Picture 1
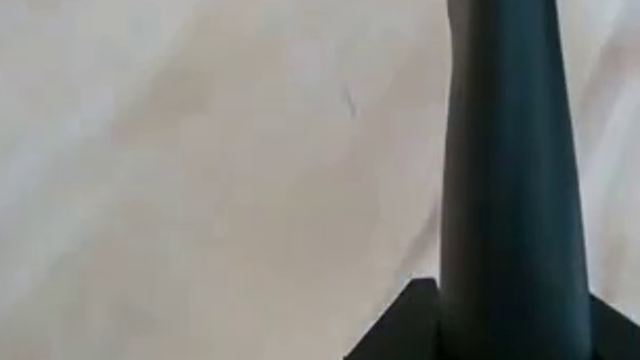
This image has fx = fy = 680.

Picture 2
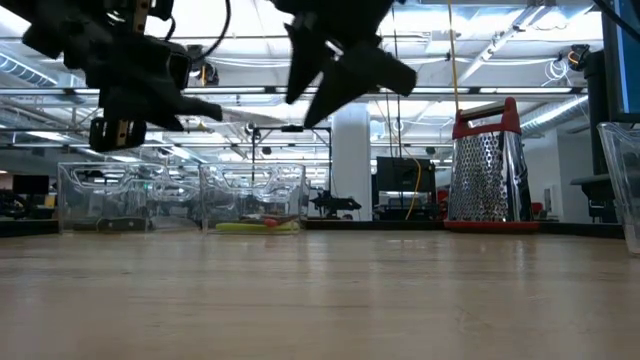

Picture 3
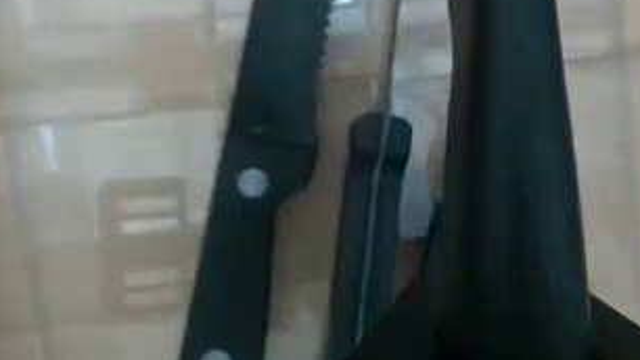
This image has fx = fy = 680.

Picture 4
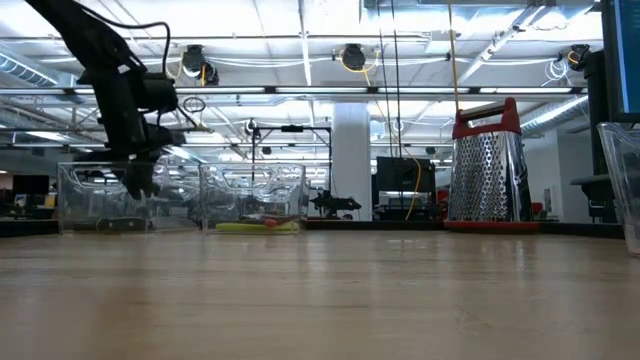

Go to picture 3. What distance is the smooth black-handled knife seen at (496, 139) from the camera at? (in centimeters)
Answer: 7.2
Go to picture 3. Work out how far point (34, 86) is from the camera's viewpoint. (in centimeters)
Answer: 15.8
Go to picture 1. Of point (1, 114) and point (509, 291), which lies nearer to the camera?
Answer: point (509, 291)
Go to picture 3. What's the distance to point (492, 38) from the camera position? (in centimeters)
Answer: 7.5
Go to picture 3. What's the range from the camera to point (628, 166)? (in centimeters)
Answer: 16.4
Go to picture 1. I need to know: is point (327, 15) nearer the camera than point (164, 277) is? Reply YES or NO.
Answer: NO
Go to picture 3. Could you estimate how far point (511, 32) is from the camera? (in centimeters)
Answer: 7.4
